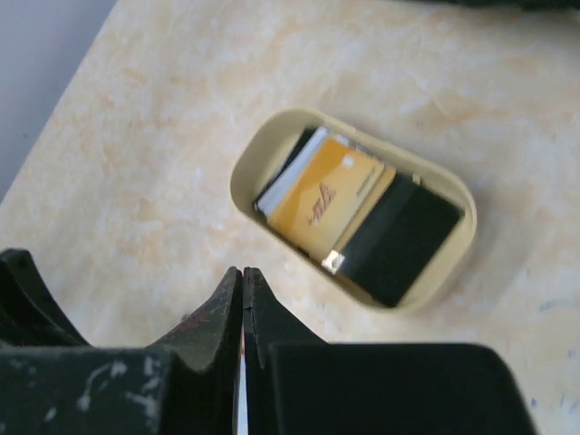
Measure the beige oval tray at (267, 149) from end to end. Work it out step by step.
True size ≈ 18.6 cm
Endpoints: (254, 136), (455, 270)
Apparent size = √((455 − 254)² + (270 − 136)²) = 242 px
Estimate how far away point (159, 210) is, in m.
0.43
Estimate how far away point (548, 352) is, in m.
0.23
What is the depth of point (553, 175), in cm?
24.9
